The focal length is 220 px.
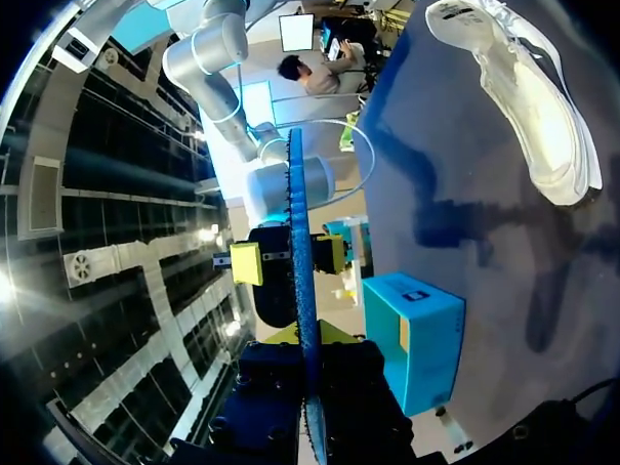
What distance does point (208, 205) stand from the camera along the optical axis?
5.984 m

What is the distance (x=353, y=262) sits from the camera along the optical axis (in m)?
1.763

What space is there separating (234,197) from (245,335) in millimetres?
5750

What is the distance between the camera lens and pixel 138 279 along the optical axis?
321.8 cm

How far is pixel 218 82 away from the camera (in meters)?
0.376

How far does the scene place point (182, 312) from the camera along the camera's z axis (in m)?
4.260

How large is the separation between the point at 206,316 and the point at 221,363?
1.566 m

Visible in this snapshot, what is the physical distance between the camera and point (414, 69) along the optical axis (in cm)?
35.2

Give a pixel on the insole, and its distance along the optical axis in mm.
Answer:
[299, 253], 86 mm

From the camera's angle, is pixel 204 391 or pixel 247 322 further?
pixel 247 322

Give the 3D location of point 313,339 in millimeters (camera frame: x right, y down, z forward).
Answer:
(1, 41, 77)

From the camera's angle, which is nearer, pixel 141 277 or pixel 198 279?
pixel 141 277

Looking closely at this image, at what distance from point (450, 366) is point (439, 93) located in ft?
1.912

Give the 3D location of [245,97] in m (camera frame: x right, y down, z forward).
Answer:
(-0.549, -1.146, 1.526)

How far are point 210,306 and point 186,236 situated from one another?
2.079 meters

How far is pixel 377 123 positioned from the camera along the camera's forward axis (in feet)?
2.170

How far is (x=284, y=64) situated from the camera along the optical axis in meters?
1.359

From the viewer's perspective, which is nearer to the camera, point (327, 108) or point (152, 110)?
point (327, 108)
